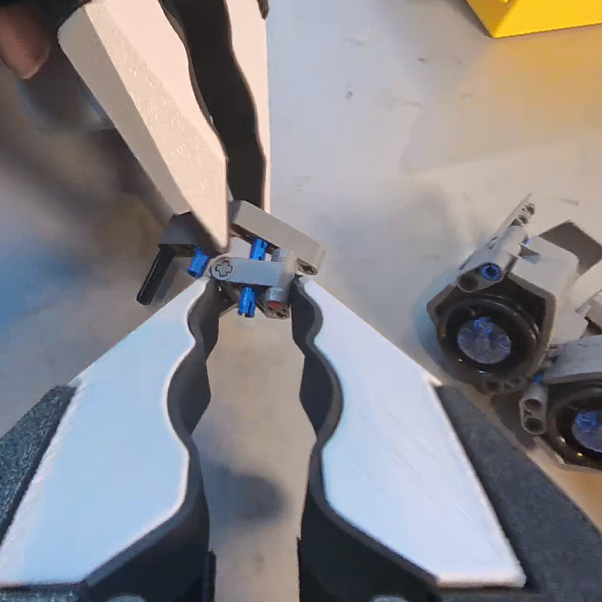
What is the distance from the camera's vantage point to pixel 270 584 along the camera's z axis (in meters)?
0.141

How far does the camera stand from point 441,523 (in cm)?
7.0

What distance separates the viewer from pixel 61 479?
0.234ft

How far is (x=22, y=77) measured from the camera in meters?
0.132

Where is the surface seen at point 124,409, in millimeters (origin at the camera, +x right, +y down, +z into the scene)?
(-31, 19, 85)

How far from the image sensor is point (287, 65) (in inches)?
9.30

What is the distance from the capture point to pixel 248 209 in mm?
147

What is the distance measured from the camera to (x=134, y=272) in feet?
0.563

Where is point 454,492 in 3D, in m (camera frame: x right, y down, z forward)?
(0.022, 0.028, 0.074)

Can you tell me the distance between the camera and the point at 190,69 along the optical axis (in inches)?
5.08

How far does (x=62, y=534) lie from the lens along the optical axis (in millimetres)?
64
